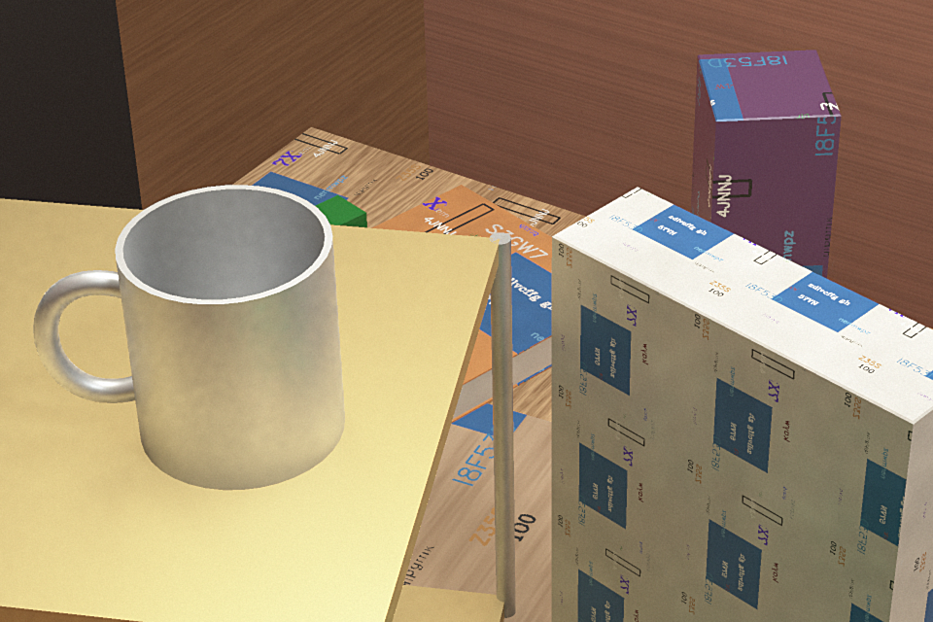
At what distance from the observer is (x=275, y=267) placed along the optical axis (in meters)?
0.894

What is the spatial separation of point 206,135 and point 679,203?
158.5cm

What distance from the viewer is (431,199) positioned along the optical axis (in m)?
1.427

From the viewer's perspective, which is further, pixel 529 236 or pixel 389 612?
pixel 529 236

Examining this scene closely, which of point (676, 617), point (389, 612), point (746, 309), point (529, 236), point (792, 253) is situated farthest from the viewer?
point (529, 236)

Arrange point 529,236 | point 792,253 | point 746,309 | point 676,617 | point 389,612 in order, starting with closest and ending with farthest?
point 389,612
point 746,309
point 676,617
point 792,253
point 529,236

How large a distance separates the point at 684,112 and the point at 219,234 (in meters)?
0.740

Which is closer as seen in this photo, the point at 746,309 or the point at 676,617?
the point at 746,309

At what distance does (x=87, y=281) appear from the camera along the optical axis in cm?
84.5

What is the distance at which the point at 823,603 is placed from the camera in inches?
34.78

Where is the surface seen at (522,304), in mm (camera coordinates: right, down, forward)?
(34, -4, 1327)

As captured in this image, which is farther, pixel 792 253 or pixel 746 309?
pixel 792 253

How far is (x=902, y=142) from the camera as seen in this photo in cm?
148.0

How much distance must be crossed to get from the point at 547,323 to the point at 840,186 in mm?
319

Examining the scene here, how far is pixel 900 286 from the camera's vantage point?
154.1 centimetres

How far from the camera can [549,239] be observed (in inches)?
54.54

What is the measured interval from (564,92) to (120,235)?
0.814 meters

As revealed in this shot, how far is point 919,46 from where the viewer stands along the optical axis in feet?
4.705

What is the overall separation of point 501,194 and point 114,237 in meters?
0.502

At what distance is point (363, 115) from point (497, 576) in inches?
81.30

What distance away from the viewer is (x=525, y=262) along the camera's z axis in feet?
4.475

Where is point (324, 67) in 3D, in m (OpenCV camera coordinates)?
(-0.213, -0.365, 3.257)

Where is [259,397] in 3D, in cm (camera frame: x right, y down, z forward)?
(-8.0, 3.3, 83.7)
